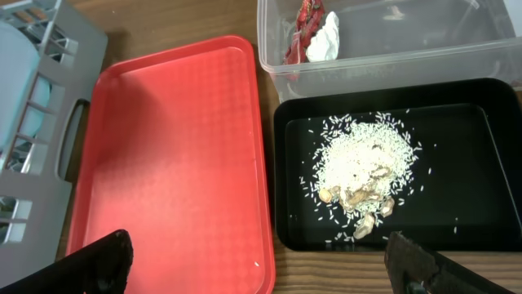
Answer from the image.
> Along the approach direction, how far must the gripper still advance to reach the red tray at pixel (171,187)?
25.4 cm
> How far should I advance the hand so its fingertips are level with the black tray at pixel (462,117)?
24.3 cm
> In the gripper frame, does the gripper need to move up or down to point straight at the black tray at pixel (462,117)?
down
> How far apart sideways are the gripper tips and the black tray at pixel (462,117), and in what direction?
25.4 cm to the right
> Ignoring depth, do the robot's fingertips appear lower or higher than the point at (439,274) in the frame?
higher
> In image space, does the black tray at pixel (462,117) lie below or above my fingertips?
above
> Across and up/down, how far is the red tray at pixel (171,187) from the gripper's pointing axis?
12.9 cm to the left; 14.3 cm down
